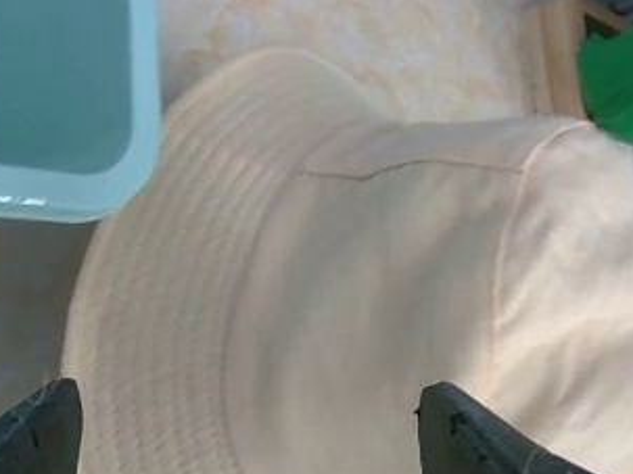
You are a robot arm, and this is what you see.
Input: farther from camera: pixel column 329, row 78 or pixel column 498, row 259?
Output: pixel column 329, row 78
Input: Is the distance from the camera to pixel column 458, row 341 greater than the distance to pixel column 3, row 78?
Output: no
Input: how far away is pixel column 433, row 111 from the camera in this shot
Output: 64.1 centimetres
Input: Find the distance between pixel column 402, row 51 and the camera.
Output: 62.4 centimetres
